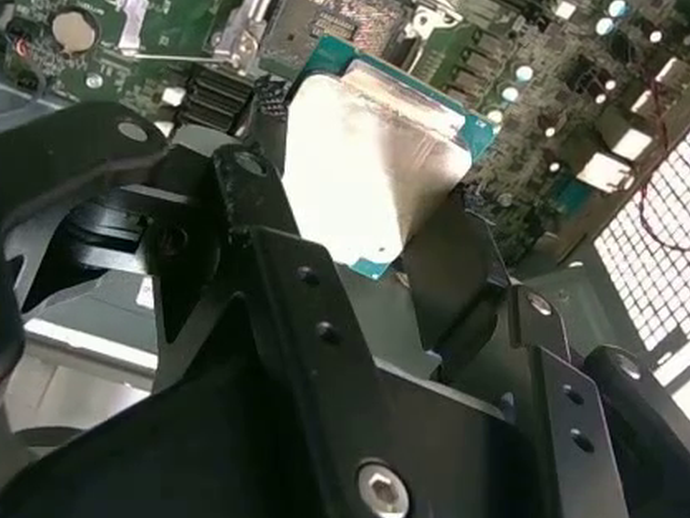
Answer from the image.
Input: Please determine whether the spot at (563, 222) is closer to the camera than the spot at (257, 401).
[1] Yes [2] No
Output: 2
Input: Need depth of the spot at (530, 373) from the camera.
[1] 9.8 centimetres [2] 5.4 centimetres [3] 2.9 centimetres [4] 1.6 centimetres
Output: 1
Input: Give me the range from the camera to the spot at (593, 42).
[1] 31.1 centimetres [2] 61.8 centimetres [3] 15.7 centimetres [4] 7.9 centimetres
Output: 1
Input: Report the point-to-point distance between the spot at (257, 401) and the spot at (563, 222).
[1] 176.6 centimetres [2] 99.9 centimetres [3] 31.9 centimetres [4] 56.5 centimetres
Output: 3
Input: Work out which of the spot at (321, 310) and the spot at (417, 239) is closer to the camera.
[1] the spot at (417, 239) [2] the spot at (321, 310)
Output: 2
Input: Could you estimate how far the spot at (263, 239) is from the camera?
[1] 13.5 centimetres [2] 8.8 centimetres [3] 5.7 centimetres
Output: 2
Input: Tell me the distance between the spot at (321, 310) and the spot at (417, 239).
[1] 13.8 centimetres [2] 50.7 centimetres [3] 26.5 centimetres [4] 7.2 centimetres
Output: 4
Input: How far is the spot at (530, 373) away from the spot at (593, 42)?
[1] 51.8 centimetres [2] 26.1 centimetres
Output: 2
